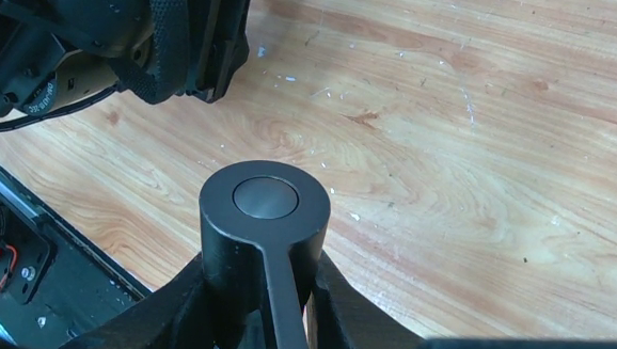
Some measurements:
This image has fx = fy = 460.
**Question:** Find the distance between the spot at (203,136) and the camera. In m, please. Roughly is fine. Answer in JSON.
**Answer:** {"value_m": 0.40}

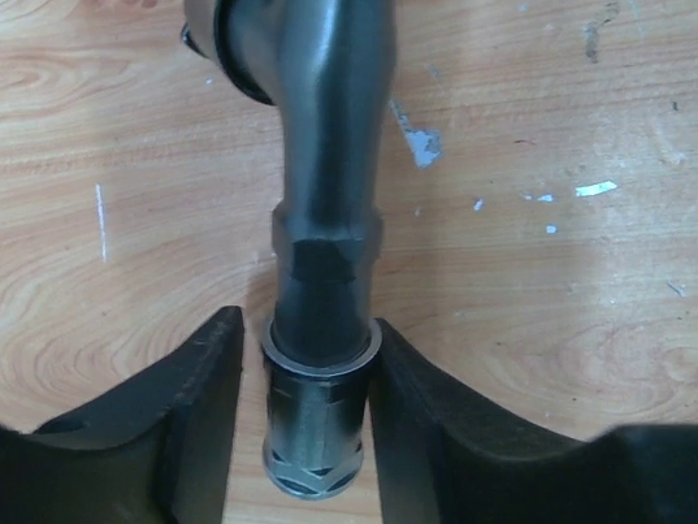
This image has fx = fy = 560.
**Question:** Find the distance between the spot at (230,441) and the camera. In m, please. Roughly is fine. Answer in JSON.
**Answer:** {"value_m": 0.12}

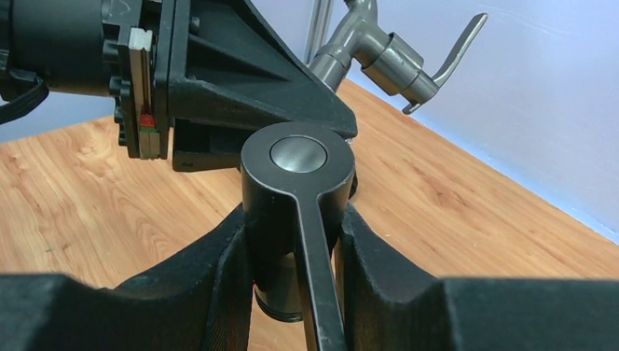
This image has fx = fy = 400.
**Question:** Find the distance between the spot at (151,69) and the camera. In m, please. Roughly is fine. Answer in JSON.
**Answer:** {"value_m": 0.14}

